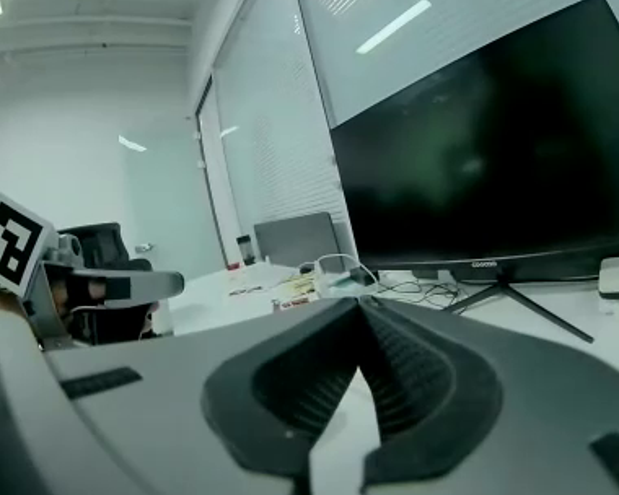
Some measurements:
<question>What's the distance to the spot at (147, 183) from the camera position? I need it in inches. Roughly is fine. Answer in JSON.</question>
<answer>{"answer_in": 97}</answer>
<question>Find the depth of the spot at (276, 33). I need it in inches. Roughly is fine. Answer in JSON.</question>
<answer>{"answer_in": 35}</answer>
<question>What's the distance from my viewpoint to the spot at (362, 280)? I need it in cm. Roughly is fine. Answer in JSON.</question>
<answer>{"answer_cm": 69}</answer>
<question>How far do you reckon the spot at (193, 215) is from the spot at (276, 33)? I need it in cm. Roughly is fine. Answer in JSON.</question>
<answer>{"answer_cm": 213}</answer>
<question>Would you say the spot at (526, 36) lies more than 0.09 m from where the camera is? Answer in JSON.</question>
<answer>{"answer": true}</answer>
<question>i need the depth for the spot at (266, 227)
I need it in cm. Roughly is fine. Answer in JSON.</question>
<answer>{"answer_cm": 136}</answer>
